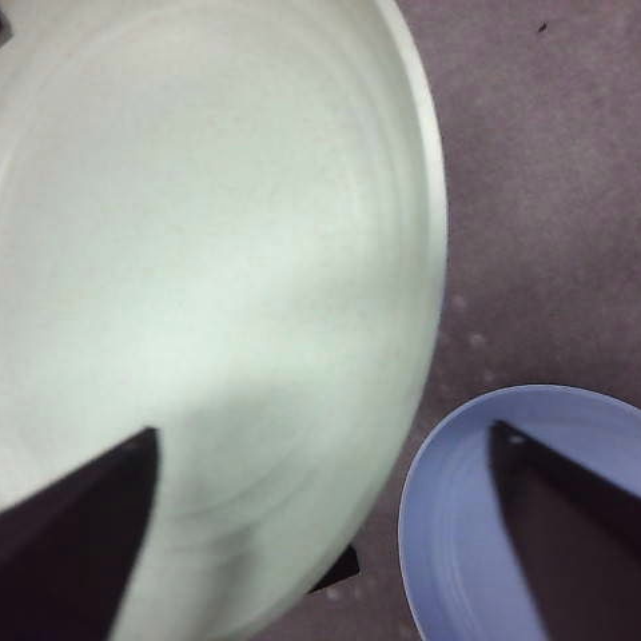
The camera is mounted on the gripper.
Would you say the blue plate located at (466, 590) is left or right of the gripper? The answer is right.
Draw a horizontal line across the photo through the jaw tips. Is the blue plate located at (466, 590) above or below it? In the photo, the blue plate located at (466, 590) is below the jaw tips.
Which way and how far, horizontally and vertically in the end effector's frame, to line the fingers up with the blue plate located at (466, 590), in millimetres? It's 85 millimetres to the right and 206 millimetres down in the gripper's frame.
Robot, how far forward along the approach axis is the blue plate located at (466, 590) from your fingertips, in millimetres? 169 millimetres from the fingertips.
